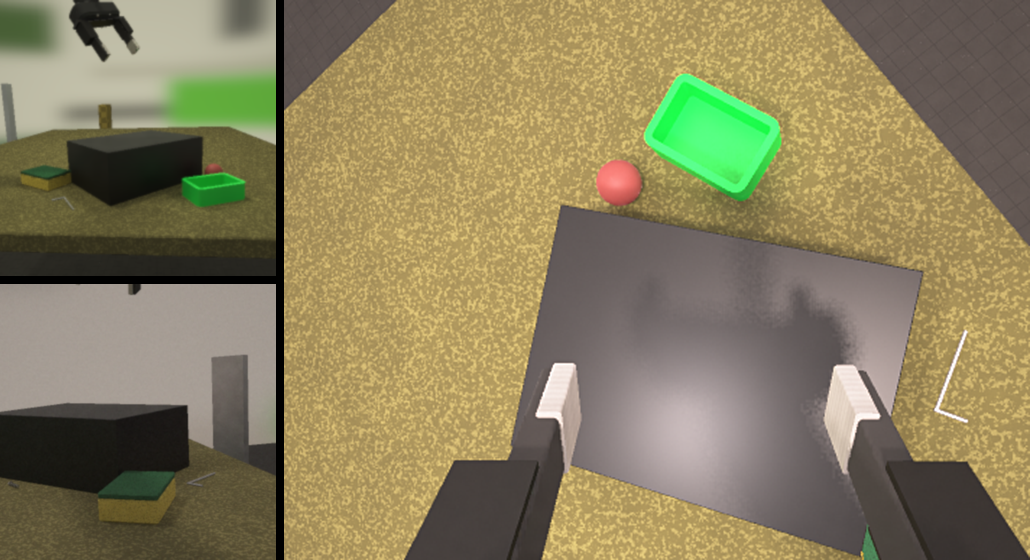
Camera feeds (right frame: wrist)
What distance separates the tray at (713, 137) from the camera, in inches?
17.8in
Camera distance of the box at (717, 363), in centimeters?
34.3cm
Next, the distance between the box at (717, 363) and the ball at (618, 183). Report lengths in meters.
0.183m
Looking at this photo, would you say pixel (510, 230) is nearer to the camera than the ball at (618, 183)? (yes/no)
No
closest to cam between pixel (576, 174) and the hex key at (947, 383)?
The hex key at (947, 383)
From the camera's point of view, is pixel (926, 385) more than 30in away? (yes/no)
No
